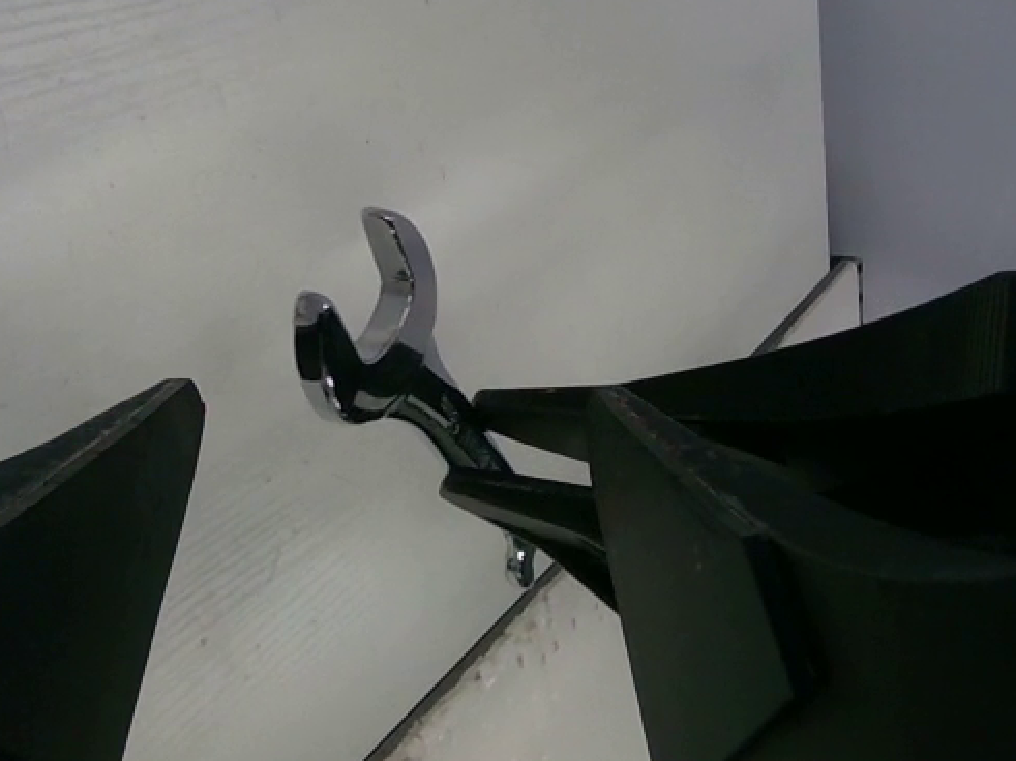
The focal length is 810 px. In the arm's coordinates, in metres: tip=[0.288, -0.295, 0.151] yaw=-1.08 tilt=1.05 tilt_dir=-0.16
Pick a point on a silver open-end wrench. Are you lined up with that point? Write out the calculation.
Silver open-end wrench: pixel (387, 373)
Going straight down, the gripper lands at: (382, 397)
Gap right in the picture ≈ 0.001 m
Gap up in the picture ≈ 0.005 m
Picture right, in the arm's axes = (cos(yaw), sin(yaw)) = (cos(-1.08), sin(-1.08)) = (0.471, -0.882)
Picture up, in the arm's axes = (-sin(yaw), cos(yaw)) = (0.882, 0.471)
Move = gap right * picture right + gap up * picture up = 0.001 * (0.471, -0.882) + 0.005 * (0.882, 0.471) = (0.005, 0.001) m
New position = tip + move = (0.288, -0.295) + (0.005, 0.001) = (0.293, -0.294) m
Length of the move = sqrt(0.005^2 + 0.001^2) = 0.005 m
Lined up (within 0.02 m)? 0.005 < 0.02, so yes
